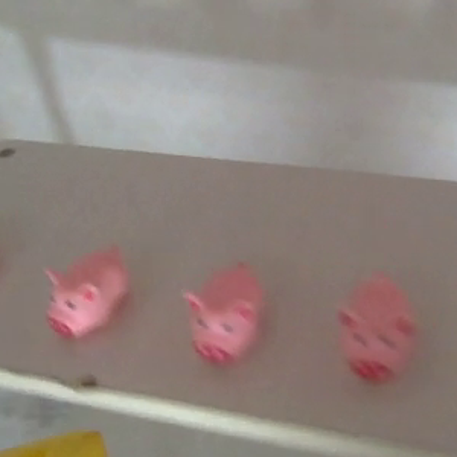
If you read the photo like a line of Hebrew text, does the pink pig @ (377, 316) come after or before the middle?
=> Before.
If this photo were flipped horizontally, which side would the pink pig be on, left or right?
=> Left.
